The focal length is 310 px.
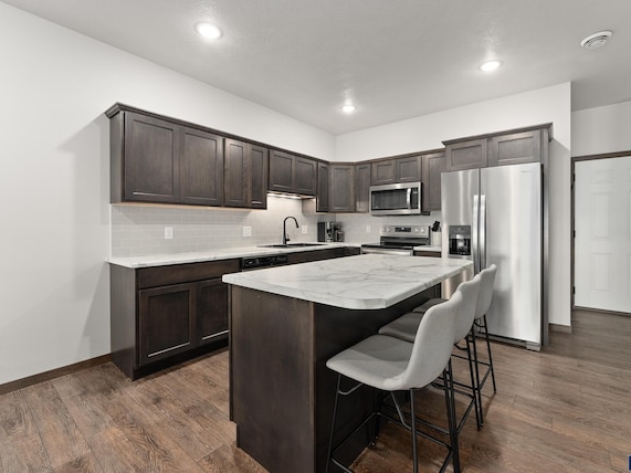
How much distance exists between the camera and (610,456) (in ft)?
5.30

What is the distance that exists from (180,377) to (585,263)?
17.5 ft

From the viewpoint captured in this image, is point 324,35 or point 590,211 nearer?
point 324,35

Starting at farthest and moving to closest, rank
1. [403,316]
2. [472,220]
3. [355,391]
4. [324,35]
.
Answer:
[472,220]
[324,35]
[403,316]
[355,391]

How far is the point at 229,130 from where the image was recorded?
385 cm

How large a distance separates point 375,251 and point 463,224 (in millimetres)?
1367

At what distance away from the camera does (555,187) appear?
3570 mm

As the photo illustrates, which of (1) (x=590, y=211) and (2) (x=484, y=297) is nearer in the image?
(2) (x=484, y=297)

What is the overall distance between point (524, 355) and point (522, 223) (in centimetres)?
127

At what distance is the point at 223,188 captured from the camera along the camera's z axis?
11.2 feet

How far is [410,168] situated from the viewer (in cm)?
442

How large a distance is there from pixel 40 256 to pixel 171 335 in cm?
117

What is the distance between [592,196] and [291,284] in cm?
495

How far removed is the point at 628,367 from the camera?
8.64 feet

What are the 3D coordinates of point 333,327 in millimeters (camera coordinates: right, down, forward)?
(88, 439, 1514)

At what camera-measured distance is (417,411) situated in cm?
207

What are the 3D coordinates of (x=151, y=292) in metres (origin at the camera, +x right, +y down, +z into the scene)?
(-1.31, 0.45, 2.57)

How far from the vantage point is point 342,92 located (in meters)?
3.78

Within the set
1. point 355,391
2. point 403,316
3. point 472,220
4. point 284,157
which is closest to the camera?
point 355,391

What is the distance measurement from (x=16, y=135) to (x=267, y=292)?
7.88 ft

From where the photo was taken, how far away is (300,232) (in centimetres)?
495

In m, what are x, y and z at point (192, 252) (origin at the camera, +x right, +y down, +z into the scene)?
(-1.31, 0.17, 3.40)

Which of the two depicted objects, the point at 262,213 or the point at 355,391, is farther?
the point at 262,213
